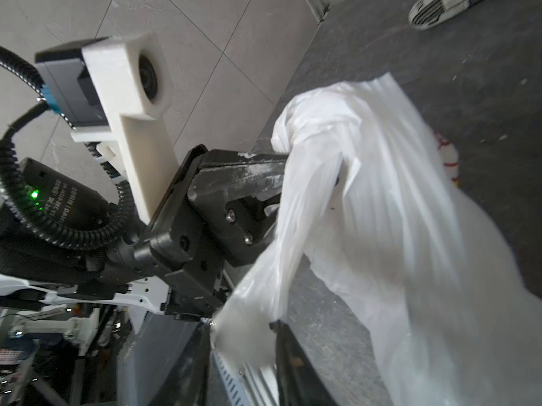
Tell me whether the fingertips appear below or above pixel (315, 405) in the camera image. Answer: Above.
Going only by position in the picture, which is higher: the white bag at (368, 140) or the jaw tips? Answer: The white bag at (368, 140).
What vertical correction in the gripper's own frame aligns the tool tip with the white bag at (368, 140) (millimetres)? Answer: Up 72 mm.
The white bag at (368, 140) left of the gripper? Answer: No.
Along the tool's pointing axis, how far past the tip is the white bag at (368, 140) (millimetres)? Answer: 14 mm.
